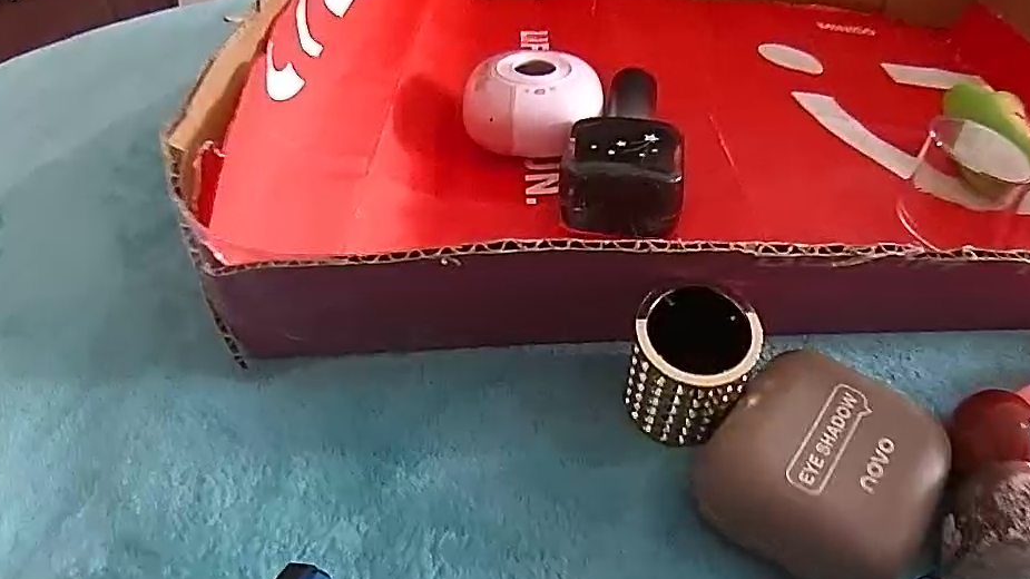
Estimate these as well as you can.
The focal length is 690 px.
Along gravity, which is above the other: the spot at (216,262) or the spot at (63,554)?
spot at (216,262)
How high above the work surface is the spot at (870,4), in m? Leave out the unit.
0.015
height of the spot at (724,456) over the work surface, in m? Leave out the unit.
0.015
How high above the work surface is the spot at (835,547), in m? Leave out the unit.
0.016
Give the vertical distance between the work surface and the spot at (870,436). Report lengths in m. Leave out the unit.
0.017
